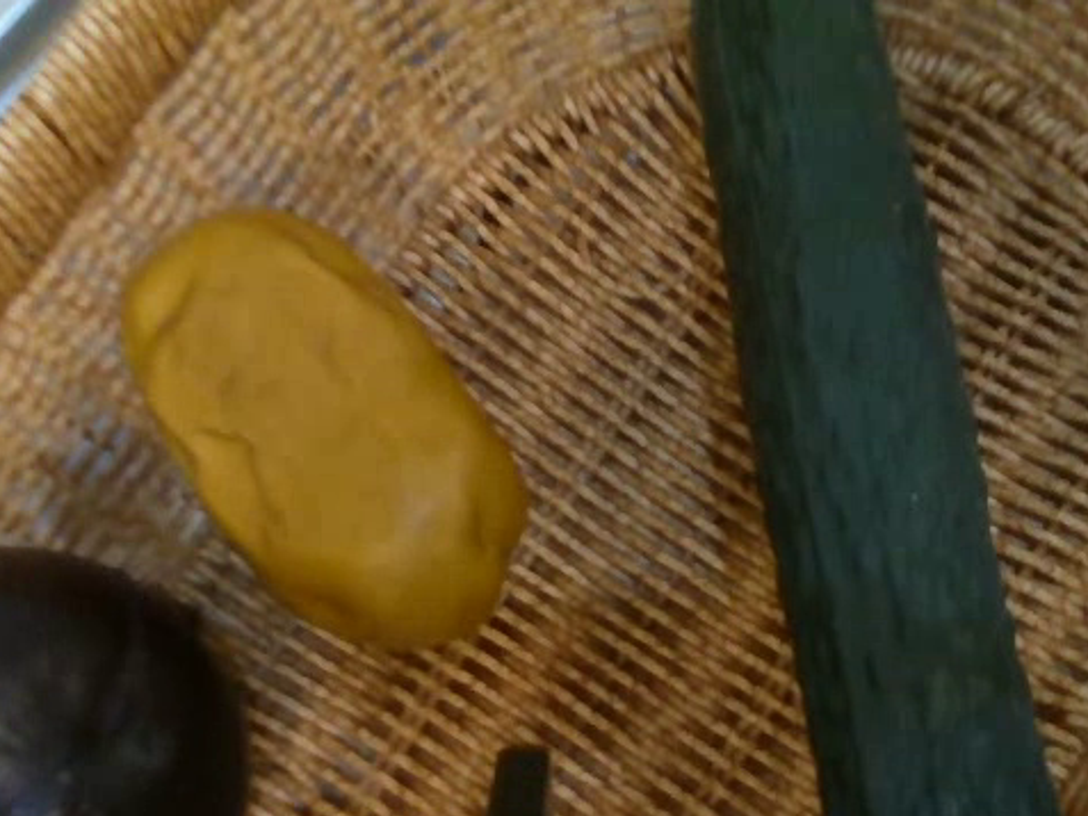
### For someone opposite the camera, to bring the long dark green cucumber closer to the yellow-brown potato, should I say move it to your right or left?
Right

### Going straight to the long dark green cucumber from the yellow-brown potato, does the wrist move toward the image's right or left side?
Right

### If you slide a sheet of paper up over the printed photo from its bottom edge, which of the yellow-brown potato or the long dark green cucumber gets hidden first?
The long dark green cucumber

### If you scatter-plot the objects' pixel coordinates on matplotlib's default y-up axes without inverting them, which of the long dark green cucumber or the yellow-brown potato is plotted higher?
The long dark green cucumber

